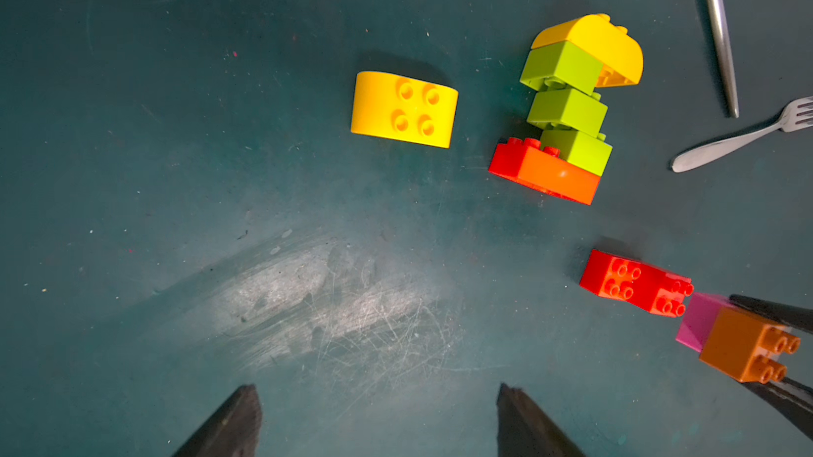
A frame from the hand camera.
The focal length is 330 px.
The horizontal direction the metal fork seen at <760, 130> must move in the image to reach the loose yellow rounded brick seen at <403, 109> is left.
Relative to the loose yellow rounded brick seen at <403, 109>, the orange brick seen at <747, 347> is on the right in the image.
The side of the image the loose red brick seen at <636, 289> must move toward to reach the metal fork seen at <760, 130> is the right.
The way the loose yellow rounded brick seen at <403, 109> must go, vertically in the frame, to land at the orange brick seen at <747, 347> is down.
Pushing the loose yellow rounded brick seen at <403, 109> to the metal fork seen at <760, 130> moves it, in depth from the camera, farther
